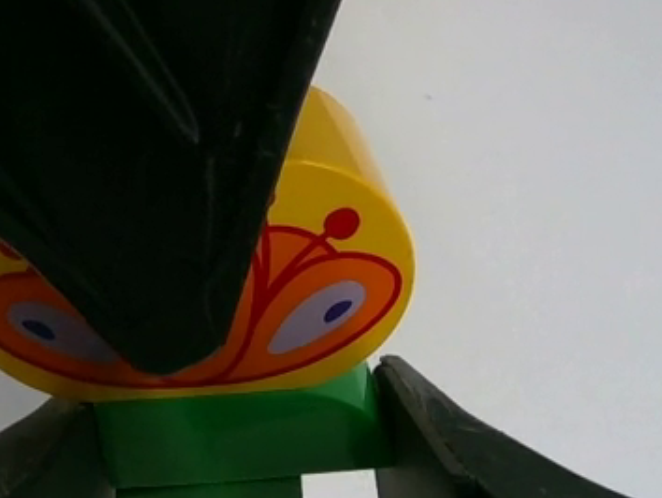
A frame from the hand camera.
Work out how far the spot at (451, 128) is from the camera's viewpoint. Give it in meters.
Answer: 0.381
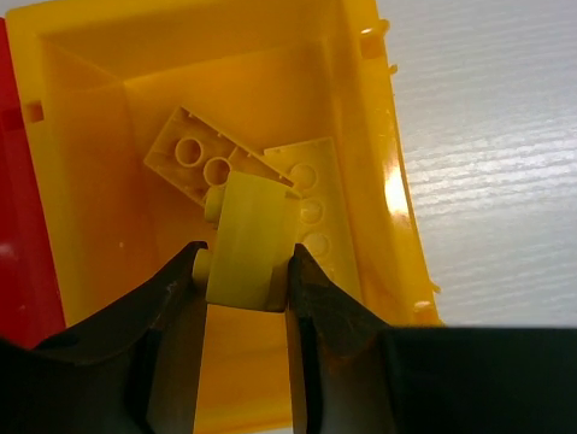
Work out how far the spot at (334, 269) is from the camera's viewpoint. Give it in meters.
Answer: 0.214
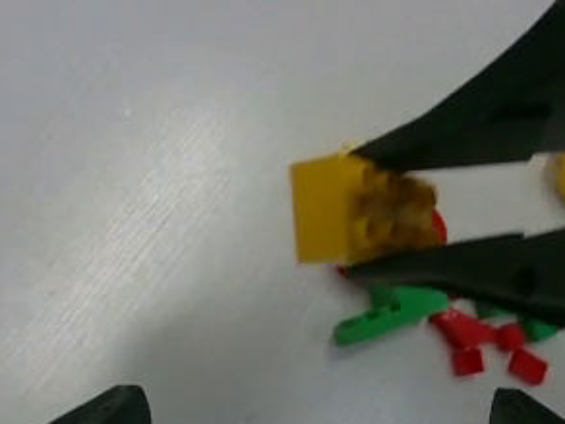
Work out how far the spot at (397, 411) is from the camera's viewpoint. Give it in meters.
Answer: 0.437
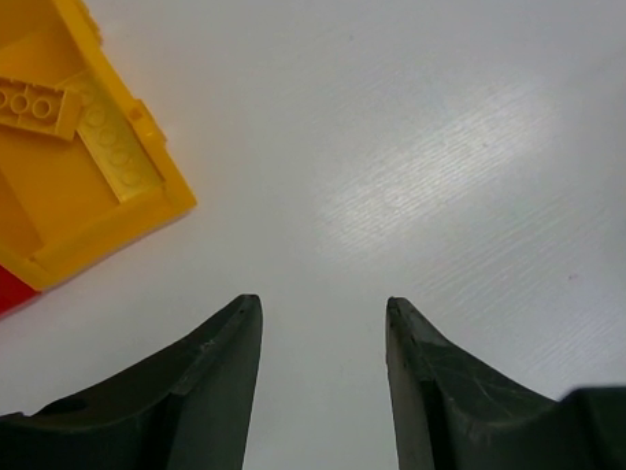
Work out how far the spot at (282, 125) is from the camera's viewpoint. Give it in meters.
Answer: 0.397
